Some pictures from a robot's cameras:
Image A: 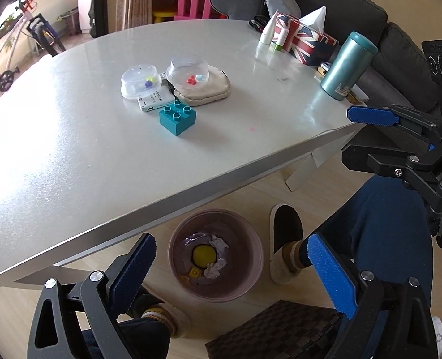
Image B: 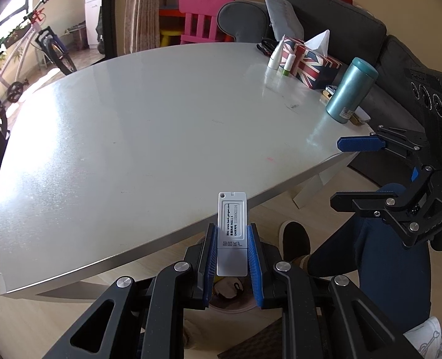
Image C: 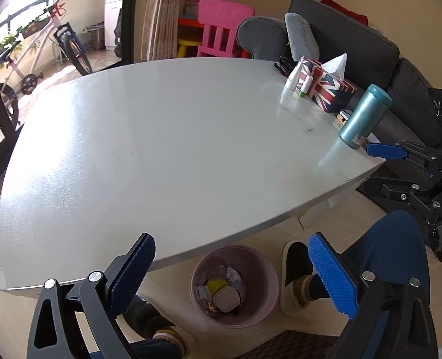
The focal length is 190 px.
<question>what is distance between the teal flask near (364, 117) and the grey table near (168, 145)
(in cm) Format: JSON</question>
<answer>{"result_cm": 39.5}</answer>
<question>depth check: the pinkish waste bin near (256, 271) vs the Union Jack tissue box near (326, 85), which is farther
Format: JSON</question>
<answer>{"result": "pinkish waste bin"}</answer>
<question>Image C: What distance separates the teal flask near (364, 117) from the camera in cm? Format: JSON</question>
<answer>{"result_cm": 30.5}</answer>
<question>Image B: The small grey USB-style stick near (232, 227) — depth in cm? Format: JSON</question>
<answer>{"result_cm": 11.9}</answer>
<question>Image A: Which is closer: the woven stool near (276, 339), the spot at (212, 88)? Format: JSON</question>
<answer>{"result": "spot at (212, 88)"}</answer>
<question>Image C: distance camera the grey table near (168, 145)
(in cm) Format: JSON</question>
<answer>{"result_cm": 27.6}</answer>
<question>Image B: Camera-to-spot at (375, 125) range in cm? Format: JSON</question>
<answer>{"result_cm": 65.3}</answer>
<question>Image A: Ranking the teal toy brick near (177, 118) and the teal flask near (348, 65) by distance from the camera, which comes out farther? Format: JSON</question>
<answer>{"result": "teal flask"}</answer>
